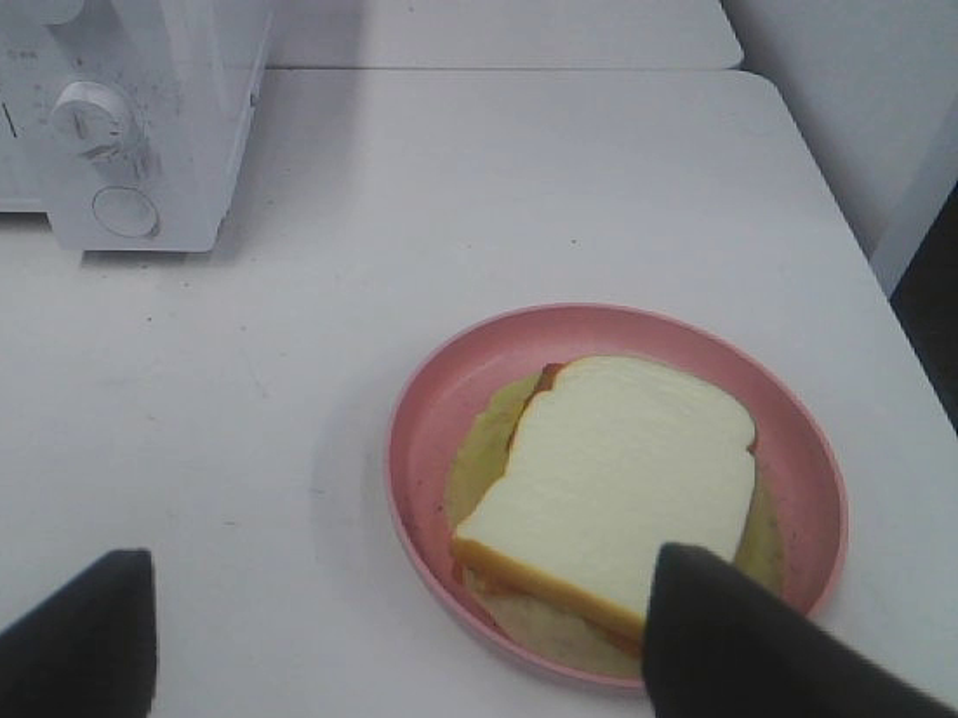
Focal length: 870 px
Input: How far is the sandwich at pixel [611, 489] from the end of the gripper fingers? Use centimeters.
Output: 26.2
